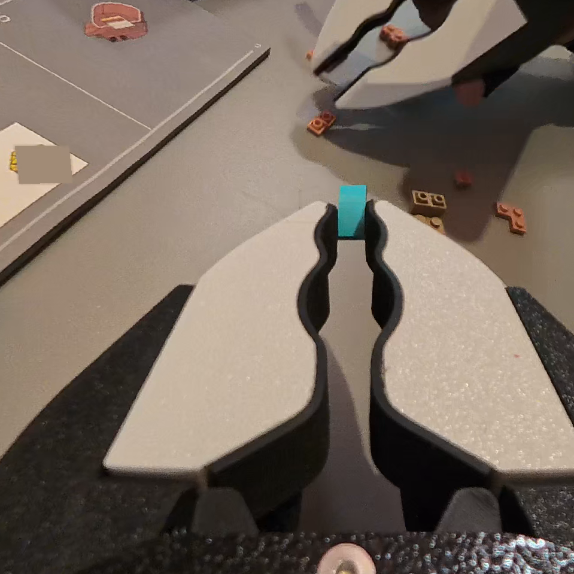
Camera distance of the small turquoise plastic brick near (351, 208)?
A. 133 mm
B. 63 mm
C. 91 mm
D. 194 mm

A

Camera distance of point (489, 451)?
A. 64 mm
B. 30 mm
C. 135 mm
D. 287 mm

A

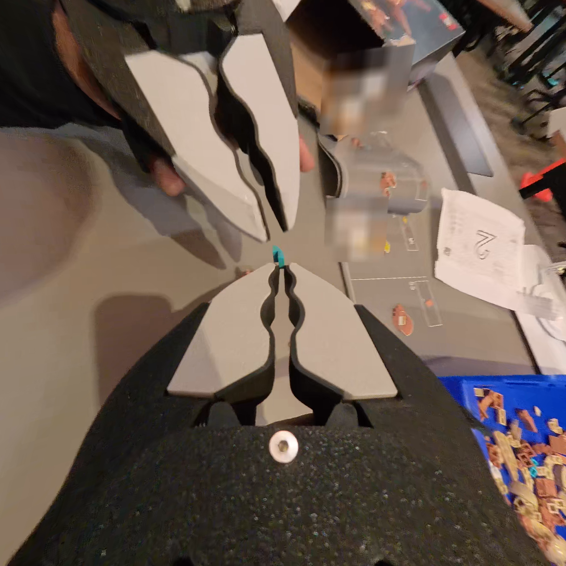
Camera distance of the paper sheet near (478, 254)?
A. 157 mm
B. 340 mm
C. 735 mm
D. 73 mm

B

Camera distance of point (11, 119)?
A. 265 mm
B. 183 mm

B

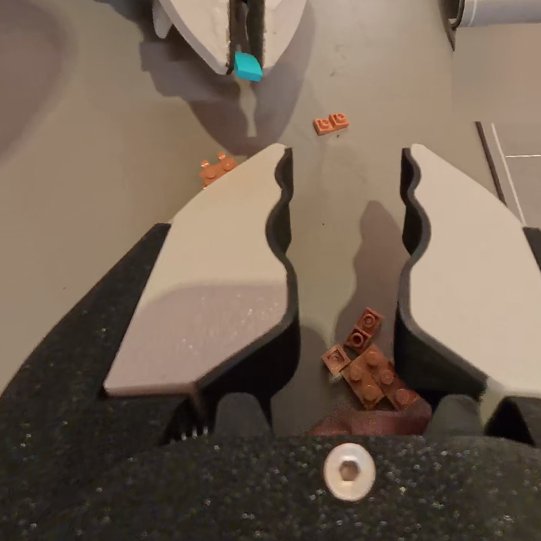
Camera distance of the grey table near (8, 167)?
A. 215 mm
B. 122 mm

A

Camera distance of point (64, 449)?
A. 162 mm
B. 67 mm
C. 104 mm

B

